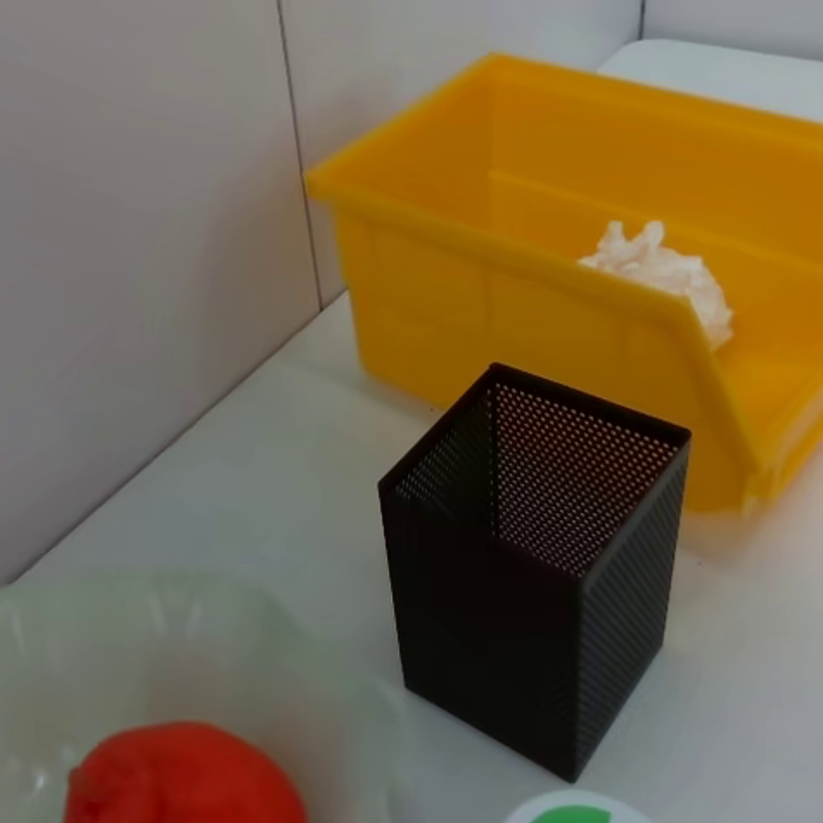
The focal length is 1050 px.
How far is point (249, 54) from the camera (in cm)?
47.7
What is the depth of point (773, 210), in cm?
46.2
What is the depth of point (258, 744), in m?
0.366
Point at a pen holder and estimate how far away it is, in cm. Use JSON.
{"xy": [538, 573], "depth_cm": 30.0}
